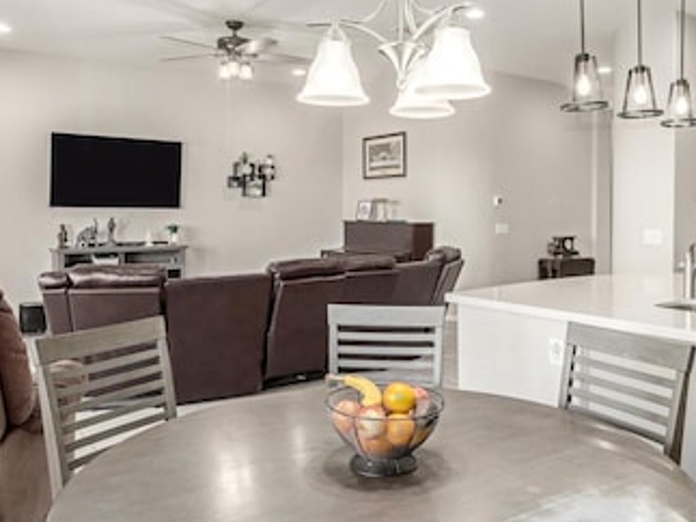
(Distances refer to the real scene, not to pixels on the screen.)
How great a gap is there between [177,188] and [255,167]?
105 cm

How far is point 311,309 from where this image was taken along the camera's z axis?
4.90m

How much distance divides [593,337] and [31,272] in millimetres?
6873

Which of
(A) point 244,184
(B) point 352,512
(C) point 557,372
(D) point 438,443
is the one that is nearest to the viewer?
(B) point 352,512

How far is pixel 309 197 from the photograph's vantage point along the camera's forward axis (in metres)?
9.43

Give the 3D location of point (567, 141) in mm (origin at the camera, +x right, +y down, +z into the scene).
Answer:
(2861, -1559, 8871)

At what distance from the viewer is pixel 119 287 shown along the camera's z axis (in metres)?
4.36

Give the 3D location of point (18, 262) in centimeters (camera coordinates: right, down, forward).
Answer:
(-339, -1, 754)

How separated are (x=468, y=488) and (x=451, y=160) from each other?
277 inches

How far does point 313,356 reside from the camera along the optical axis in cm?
507

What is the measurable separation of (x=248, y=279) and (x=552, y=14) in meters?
3.25

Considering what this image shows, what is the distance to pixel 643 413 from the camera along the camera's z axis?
76.6 inches

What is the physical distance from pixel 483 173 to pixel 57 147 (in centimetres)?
466

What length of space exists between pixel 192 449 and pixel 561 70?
7261 millimetres

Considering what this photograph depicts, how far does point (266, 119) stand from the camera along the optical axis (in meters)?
8.95

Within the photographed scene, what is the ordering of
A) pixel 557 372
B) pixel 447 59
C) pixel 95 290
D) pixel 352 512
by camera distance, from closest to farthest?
pixel 352 512, pixel 447 59, pixel 557 372, pixel 95 290

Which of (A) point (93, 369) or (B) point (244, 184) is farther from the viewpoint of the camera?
(B) point (244, 184)

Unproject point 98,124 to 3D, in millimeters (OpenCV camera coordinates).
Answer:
(-2747, -1531, 7887)

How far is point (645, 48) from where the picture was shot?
5499mm

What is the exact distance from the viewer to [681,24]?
16.8 ft

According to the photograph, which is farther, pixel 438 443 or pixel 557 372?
pixel 557 372

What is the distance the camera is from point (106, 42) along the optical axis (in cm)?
686
